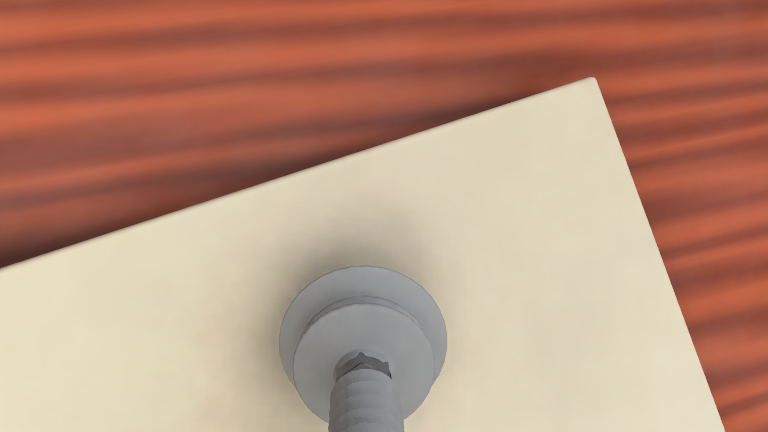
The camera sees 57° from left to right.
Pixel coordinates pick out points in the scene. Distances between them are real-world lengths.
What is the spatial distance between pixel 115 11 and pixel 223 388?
127mm

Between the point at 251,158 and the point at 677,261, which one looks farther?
the point at 677,261

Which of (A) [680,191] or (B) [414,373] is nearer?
(B) [414,373]

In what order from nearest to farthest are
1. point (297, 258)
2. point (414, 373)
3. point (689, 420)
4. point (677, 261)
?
point (414, 373) → point (297, 258) → point (689, 420) → point (677, 261)

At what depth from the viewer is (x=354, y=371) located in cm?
15.7

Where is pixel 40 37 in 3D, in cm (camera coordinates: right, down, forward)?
(-10.9, -5.6, 22.1)

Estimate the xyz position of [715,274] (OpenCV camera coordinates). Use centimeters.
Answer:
(13.2, 2.3, 28.0)

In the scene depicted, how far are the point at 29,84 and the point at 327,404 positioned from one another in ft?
0.453

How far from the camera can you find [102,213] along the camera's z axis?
0.724ft

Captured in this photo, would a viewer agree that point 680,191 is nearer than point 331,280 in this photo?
No

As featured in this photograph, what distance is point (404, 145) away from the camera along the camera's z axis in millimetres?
218

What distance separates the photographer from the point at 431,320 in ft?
0.602

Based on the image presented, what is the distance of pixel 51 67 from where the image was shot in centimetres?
22.1

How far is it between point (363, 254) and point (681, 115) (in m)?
0.155

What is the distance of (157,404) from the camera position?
191 mm

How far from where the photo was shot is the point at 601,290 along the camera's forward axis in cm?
23.1

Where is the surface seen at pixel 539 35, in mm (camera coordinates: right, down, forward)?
(60, -70, 270)

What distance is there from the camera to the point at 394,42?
0.254m

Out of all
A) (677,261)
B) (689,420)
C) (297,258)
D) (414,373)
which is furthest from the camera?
(677,261)

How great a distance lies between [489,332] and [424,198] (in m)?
0.047

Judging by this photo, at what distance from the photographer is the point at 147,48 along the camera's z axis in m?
0.230

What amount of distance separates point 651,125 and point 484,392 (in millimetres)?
134

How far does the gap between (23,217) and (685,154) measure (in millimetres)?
243
